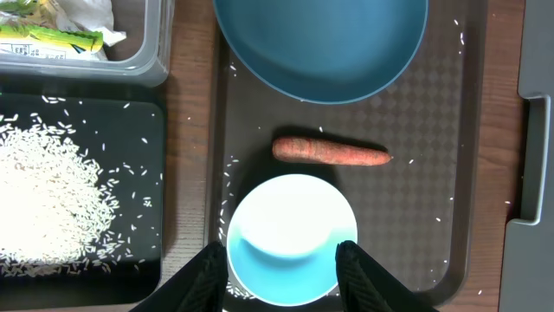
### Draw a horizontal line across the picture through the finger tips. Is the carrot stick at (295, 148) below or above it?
above

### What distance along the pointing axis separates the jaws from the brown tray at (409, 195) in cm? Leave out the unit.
19.8

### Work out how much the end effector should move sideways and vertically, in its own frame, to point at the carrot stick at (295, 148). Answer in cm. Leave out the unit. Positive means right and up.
+1.6, -4.0

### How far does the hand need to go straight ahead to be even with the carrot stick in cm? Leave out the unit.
17.5

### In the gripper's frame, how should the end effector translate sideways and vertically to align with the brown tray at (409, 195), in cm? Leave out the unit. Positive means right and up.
+14.9, -10.9

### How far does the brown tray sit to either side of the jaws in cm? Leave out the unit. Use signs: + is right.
+14.9

